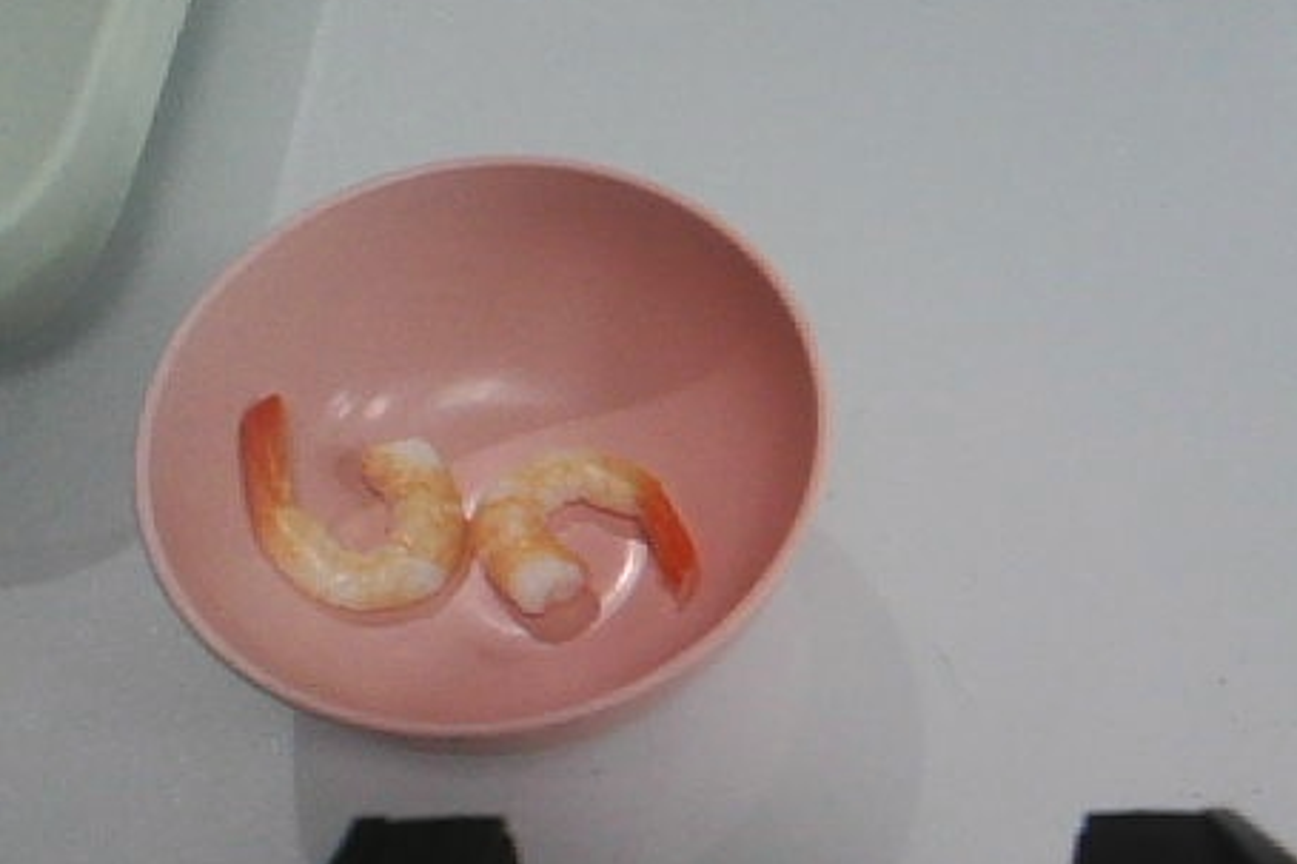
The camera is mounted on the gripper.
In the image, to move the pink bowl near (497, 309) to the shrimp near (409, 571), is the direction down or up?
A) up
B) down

B) down

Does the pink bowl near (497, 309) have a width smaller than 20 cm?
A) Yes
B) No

A) Yes

